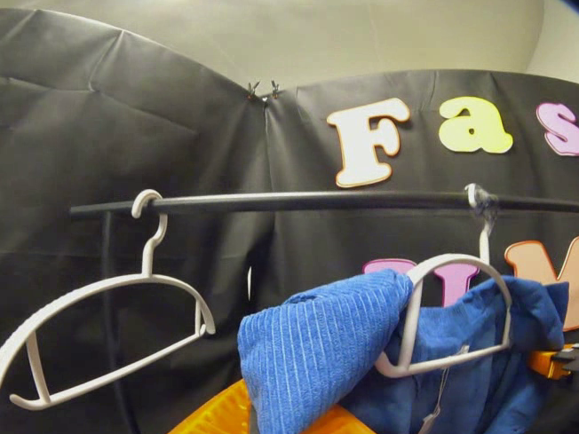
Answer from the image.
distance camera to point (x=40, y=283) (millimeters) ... 326
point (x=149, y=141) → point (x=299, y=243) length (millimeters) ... 514
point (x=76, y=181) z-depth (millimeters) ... 416
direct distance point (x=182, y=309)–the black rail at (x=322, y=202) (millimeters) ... 508
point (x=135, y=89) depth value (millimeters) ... 542
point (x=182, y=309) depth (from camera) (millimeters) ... 584
